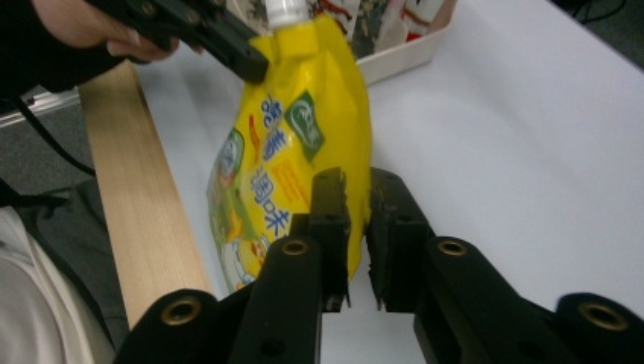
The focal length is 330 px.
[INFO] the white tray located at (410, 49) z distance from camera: 0.324 meters
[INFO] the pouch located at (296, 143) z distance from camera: 0.155 meters
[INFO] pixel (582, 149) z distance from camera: 0.318 meters
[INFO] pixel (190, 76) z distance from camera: 0.366 meters
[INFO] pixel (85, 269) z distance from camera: 0.310 meters
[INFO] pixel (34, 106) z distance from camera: 1.137 meters
